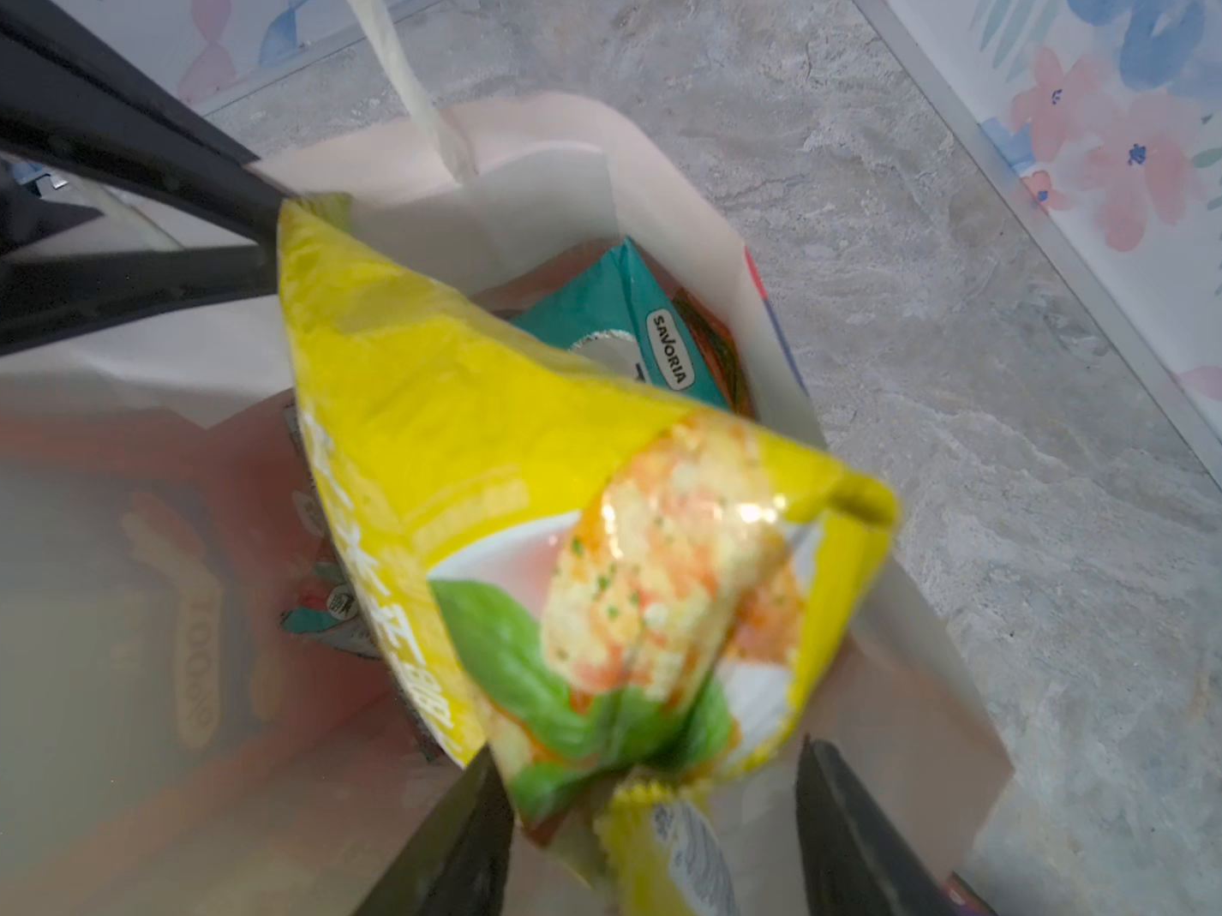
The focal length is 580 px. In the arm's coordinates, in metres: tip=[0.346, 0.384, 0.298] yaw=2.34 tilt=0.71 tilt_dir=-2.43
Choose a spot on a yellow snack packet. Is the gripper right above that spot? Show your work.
Yellow snack packet: pixel (611, 560)
Where the gripper would land: (627, 641)
Gap right in the picture ≈ -0.007 m
Gap up in the picture ≈ 0.030 m
Picture right, in the arm's axes = (cos(yaw), sin(yaw)) = (cos(2.34), sin(2.34)) = (-0.696, 0.718)
Picture up, in the arm's axes = (-sin(yaw), cos(yaw)) = (-0.718, -0.696)
Move = gap right × picture right + gap up × picture up = -0.007 × (-0.696, 0.718) + 0.030 × (-0.718, -0.696) = (-0.017, -0.026) m
Goal = tip + move = (0.346, 0.384) + (-0.017, -0.026) = (0.329, 0.358) m
Distance to move = √((-0.017)² + (-0.026)²) = 0.031 m
Lined up (within 0.02 m)? 0.031 ≥ 0.02, so no
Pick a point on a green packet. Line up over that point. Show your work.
Green packet: pixel (611, 318)
Where the gripper would land: (627, 641)
Gap right in the picture ≈ -0.010 m
Gap up in the picture ≈ 0.102 m
Picture right, in the arm's axes = (cos(yaw), sin(yaw)) = (cos(2.34), sin(2.34)) = (-0.696, 0.718)
Picture up, in the arm's axes = (-sin(yaw), cos(yaw)) = (-0.718, -0.696)
Move = gap right × picture right + gap up × picture up = -0.010 × (-0.696, 0.718) + 0.102 × (-0.718, -0.696) = (-0.066, -0.078) m
Goal = tip + move = (0.346, 0.384) + (-0.066, -0.078) = (0.280, 0.306) m
Distance to move = √((-0.066)² + (-0.078)²) = 0.102 m
Lined up before the move (within 0.02 m)? 0.102 ≥ 0.02, so no
